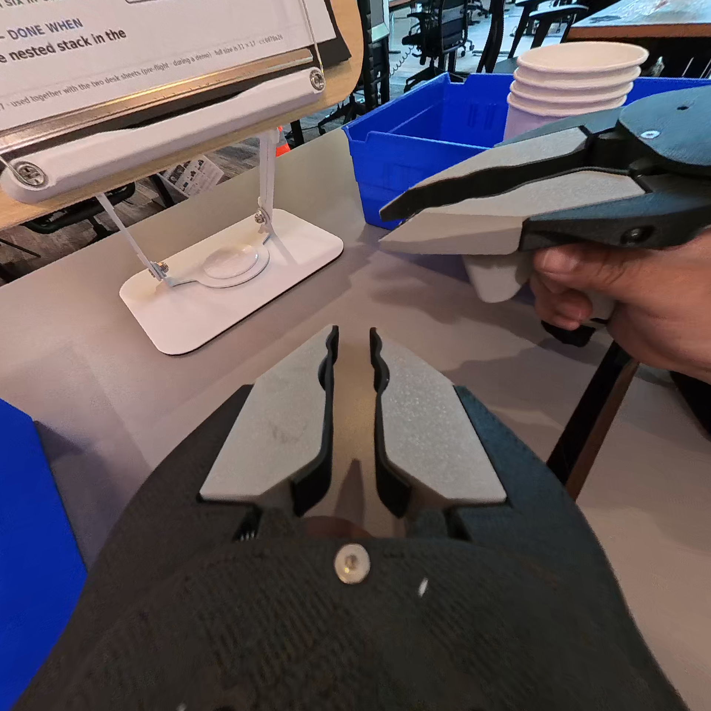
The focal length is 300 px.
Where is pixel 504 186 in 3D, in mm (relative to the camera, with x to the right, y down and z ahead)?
(75, -86, 151)

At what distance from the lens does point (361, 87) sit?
2374 mm

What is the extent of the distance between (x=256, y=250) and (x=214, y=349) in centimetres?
13.7

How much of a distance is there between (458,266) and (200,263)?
29.1 cm

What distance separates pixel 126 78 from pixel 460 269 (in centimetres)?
28.5

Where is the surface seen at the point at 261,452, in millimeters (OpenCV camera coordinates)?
(-23, 24, 73)

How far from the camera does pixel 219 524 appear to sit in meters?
0.059

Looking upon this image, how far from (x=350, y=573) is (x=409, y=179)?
1.066 ft

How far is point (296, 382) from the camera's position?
95 millimetres

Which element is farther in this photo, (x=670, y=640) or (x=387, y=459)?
(x=670, y=640)

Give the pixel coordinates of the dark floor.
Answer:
[312, 129]

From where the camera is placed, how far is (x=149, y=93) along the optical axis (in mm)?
181

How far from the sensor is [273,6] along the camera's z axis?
0.678 feet

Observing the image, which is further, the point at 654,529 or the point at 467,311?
the point at 467,311

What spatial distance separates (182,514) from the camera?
0.060m

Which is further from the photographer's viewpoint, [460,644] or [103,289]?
[103,289]

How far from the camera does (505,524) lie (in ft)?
0.193

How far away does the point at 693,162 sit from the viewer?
0.341 feet
